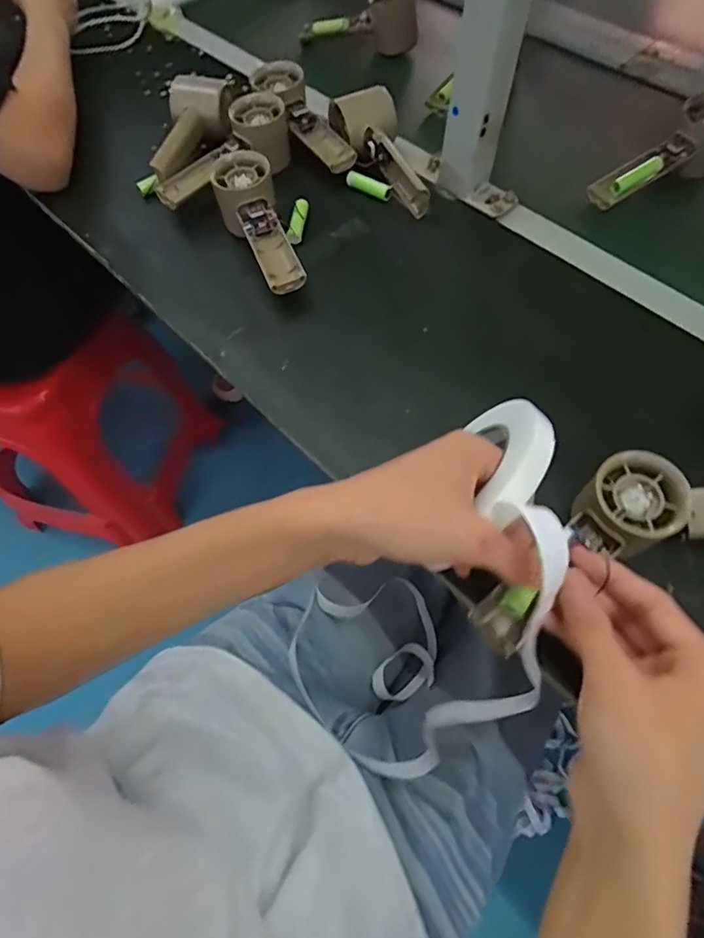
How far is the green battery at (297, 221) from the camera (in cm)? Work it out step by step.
Edges: (304, 198), (292, 245)
Real size ≈ 4.8 cm
Apparent size = sqrt((304 - 292)^2 + (245 - 198)^2) = 49 px
Focal length ≈ 520 px
Distance = focal length * real size / apparent size = 520 * 4.8 / 49 = 50.9 cm
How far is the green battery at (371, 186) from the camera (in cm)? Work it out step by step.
Edges: (345, 176), (390, 196)
Real size ≈ 5.0 cm
Apparent size = sqrt((390 - 345)^2 + (196 - 176)^2) = 49 px
Distance = focal length * real size / apparent size = 520 * 5.0 / 49 = 53.1 cm
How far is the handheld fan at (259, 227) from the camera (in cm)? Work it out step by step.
Edges: (232, 152), (280, 295)
Real size ≈ 14.2 cm
Apparent size = sqrt((280 - 232)^2 + (295 - 152)^2) = 151 px
Distance = focal length * real size / apparent size = 520 * 14.2 / 151 = 48.9 cm
